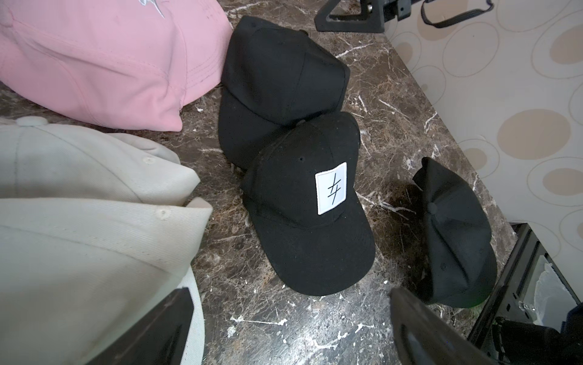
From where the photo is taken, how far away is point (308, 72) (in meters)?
0.281

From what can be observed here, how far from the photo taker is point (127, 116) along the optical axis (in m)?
0.216

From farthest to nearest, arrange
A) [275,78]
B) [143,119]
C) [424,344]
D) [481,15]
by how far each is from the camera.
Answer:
[481,15]
[275,78]
[143,119]
[424,344]

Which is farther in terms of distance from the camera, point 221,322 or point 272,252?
point 272,252

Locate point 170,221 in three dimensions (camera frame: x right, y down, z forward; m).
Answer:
(-0.073, 0.023, 0.125)

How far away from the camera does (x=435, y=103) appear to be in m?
0.572

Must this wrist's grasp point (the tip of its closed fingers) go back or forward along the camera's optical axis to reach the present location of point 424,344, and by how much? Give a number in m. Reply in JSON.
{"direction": "back", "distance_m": 0.024}

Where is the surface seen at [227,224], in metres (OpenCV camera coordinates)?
(-0.074, 0.048, 0.244)

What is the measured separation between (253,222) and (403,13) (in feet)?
0.923

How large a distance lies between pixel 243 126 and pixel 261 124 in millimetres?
25

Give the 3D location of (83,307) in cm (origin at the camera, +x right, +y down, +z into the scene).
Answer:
(-9.3, 5.3, 9.2)

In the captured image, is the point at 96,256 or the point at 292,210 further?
the point at 292,210

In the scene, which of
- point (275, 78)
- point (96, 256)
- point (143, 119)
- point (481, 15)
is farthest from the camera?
point (481, 15)

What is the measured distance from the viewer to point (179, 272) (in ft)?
0.399

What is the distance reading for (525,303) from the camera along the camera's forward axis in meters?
0.388

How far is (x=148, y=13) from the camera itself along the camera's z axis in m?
0.212

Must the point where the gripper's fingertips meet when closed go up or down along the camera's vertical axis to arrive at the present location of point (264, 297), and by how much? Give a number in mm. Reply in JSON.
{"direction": "down", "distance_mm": 73}

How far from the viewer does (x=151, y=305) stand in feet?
0.358

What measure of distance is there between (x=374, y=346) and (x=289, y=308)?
126 mm

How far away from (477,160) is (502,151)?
5.1cm

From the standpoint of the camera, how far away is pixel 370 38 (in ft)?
1.692

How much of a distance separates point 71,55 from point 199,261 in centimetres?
20.7

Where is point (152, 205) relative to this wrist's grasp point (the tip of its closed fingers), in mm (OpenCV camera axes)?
(-83, -37, 28)

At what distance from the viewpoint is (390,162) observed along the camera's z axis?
388mm

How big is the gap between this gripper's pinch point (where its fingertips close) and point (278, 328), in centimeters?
16.8

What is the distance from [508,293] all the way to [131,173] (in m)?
0.597

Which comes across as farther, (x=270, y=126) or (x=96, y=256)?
(x=270, y=126)
